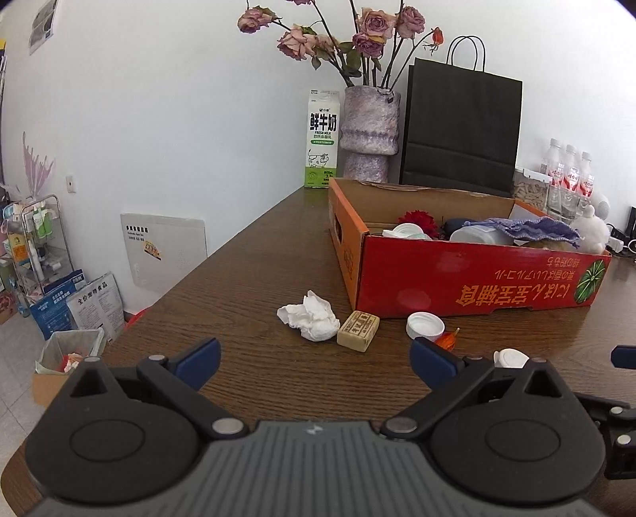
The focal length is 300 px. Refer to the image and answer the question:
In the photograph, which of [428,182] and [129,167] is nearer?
[428,182]

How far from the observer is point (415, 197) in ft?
1.358

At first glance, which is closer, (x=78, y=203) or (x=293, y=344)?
(x=293, y=344)

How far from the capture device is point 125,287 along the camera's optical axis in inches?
45.56

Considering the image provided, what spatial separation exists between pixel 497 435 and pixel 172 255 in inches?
43.34

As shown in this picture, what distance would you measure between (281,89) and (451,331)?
2.353ft

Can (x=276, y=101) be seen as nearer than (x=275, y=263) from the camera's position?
No

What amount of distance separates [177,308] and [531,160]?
2.721 ft

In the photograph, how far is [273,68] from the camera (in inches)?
25.81

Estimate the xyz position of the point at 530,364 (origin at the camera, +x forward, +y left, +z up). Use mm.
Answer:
(80, -75, -34)

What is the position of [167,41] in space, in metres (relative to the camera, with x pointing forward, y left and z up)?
(0.655, 0.475, 0.720)

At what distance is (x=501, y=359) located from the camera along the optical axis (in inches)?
6.72

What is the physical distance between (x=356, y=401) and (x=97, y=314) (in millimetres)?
1329

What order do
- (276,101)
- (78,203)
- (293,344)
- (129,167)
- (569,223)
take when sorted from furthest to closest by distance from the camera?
(78,203) → (129,167) → (276,101) → (569,223) → (293,344)

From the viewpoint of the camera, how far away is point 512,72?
0.505m

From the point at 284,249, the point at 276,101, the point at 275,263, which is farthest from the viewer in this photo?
the point at 276,101

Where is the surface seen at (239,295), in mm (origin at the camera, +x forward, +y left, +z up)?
(257, 68, -26)

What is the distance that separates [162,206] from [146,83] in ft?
1.455

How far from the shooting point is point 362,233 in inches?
7.86

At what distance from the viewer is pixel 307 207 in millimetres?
516

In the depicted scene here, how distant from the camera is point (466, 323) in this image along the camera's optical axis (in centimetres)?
22.9

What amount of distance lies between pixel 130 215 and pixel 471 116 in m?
1.144

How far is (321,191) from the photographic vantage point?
0.644 metres
